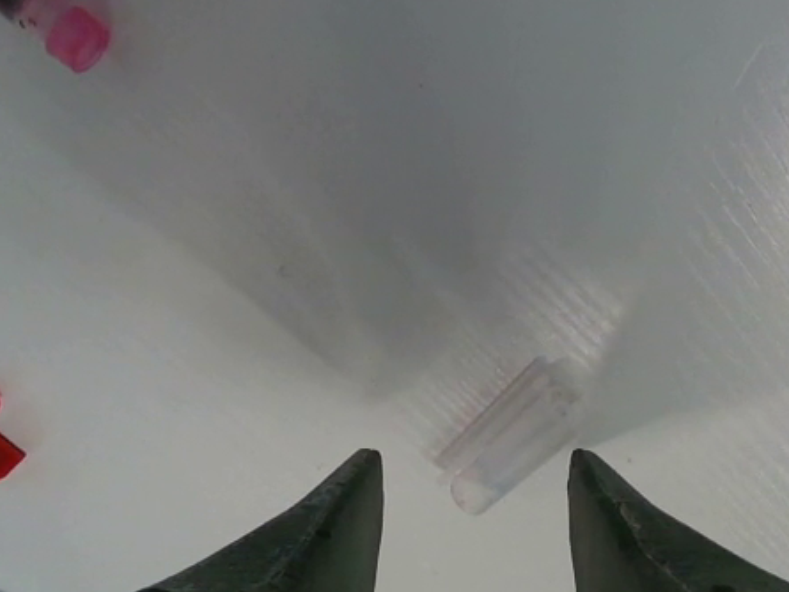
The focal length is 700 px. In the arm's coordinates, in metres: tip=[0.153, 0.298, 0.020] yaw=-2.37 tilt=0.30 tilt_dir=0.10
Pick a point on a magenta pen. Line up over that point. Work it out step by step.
Magenta pen: pixel (38, 4)
Spot straight below the gripper: (485, 420)
Error right in the image ≈ -0.076 m
Error up in the image ≈ 0.082 m
Image right, in the arm's axes = (cos(yaw), sin(yaw)) = (cos(-2.37), sin(-2.37)) = (-0.717, -0.697)
Image up, in the arm's axes = (-sin(yaw), cos(yaw)) = (0.697, -0.717)
Move = error right · image right + error up · image up = -0.076 · (-0.717, -0.697) + 0.082 · (0.697, -0.717) = (0.112, -0.006) m
New position = tip + move = (0.153, 0.298) + (0.112, -0.006) = (0.265, 0.292) m
Distance to move = √(0.112² + (-0.006)²) = 0.112 m
Lined up before moving (within 0.02 m)? 0.112 ≥ 0.02, so no
